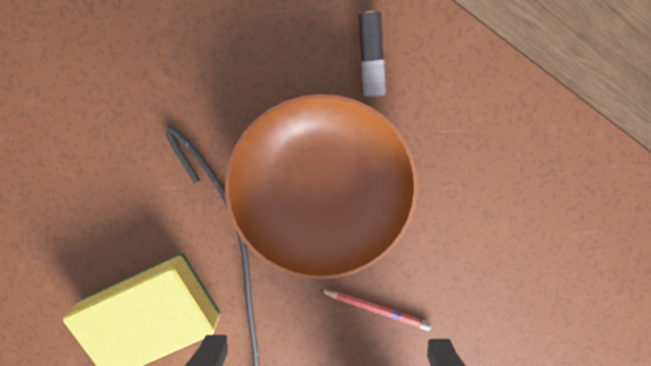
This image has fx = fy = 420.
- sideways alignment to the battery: 3.4 cm right.
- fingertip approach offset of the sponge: 20.6 cm.
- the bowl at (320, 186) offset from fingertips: 0.8 cm left, then 0.4 cm up, then 23.6 cm forward.
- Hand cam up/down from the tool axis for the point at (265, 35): Up.
